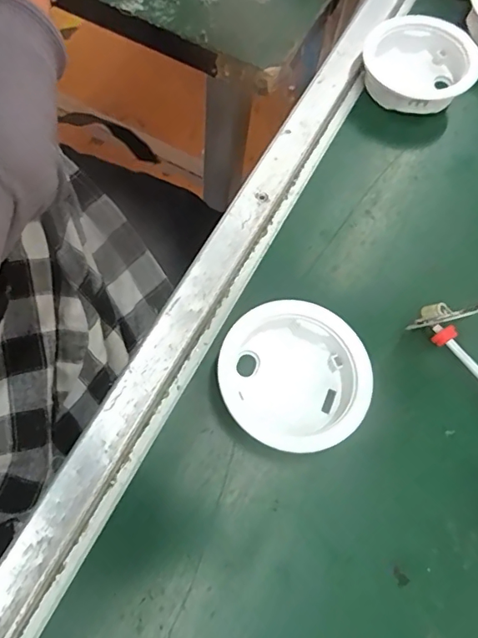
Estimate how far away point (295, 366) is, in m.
0.235
